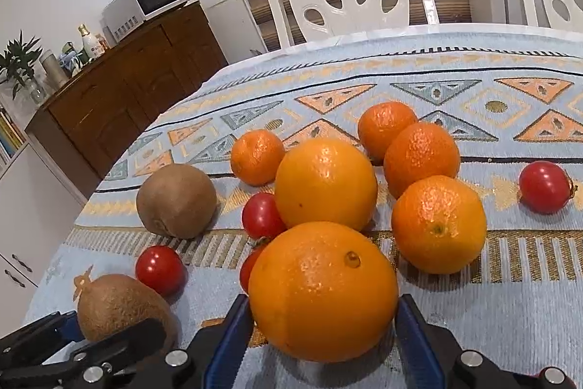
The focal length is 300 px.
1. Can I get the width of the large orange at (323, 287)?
about 5.5 cm
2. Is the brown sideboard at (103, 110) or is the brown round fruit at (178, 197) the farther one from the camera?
the brown sideboard
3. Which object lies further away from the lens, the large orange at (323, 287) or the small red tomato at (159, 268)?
the small red tomato
